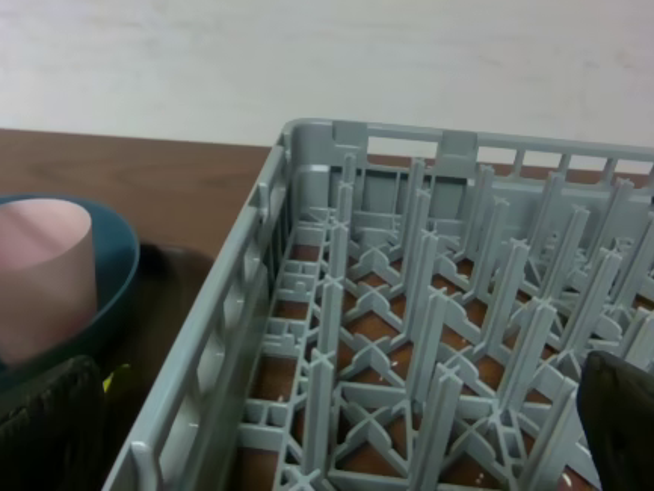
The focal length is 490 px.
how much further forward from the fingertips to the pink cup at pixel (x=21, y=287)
approx. 5.3 in
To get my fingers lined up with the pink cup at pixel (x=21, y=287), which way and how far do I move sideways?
left: 6.1 in
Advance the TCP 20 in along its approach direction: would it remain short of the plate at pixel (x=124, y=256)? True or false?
false
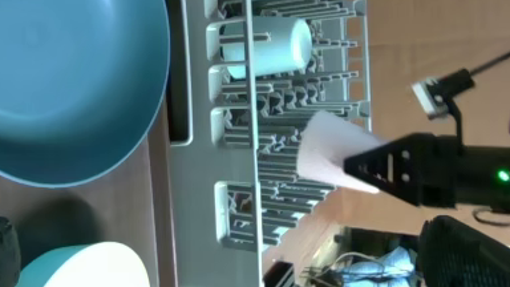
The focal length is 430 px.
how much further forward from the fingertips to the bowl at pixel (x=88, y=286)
approx. 5.4 in
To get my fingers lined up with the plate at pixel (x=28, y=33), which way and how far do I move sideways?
left: 5.2 in
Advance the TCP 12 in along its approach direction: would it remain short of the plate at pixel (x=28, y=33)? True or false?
false
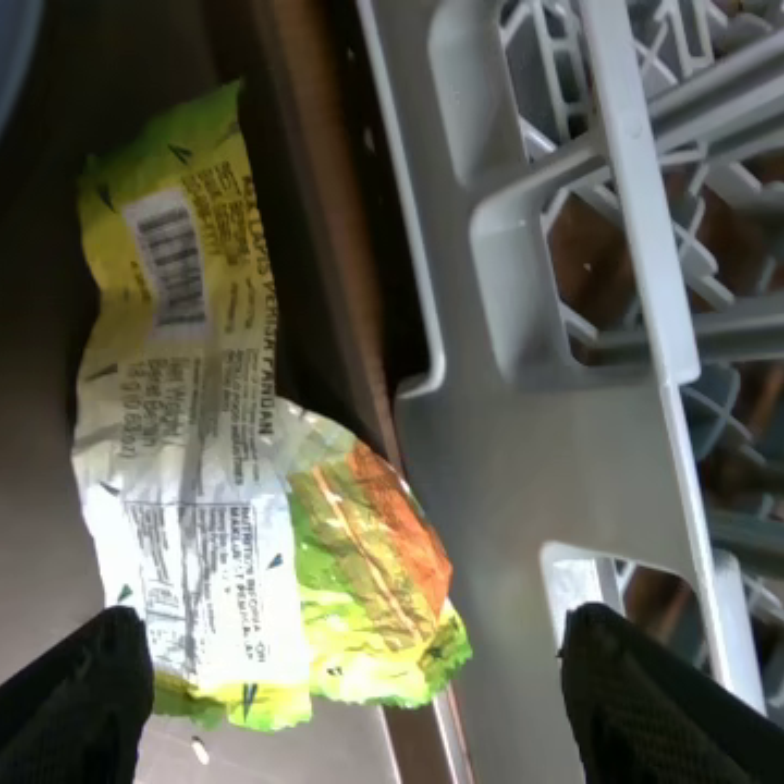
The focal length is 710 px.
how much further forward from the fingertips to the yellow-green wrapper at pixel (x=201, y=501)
approx. 1.9 in
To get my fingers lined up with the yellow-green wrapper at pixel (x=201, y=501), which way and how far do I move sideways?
left: 1.1 in
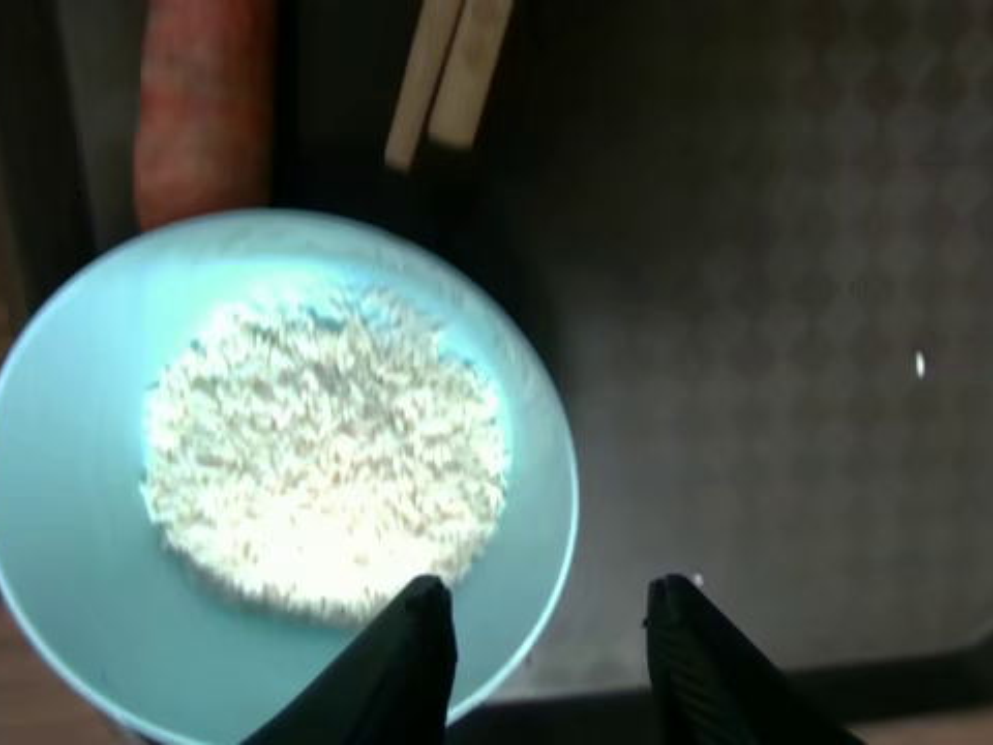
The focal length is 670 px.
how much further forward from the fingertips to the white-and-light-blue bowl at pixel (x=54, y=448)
approx. 2.0 in
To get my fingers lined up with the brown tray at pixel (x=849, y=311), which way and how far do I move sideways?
right: 3.5 in
